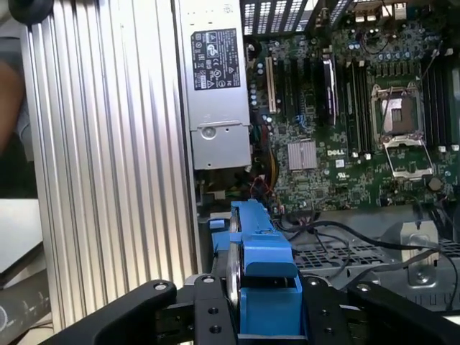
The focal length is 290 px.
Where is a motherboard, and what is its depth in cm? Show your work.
Position in the image: (355, 111)
Endpoints: (345, 25), (362, 207)
Span in the image = √((362 - 345)² + (207 - 25)²) = 183 px
Physical span ≈ 29.3 cm
Depth = focal length · physical span / span in the image = 290 · 29.3 / 183 = 46.4 cm
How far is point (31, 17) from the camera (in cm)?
48.6
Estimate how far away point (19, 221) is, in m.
0.58
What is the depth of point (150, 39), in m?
0.48
